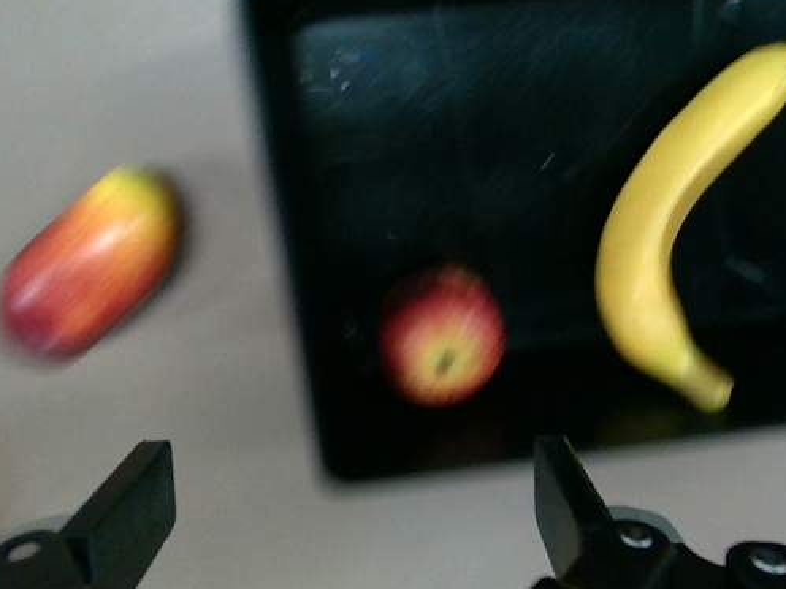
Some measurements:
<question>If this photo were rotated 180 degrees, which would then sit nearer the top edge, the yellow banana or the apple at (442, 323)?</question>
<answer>The apple.</answer>
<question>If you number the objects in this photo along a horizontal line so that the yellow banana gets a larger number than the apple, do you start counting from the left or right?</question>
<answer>Left.</answer>
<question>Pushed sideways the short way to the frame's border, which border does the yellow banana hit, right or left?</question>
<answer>Right.</answer>
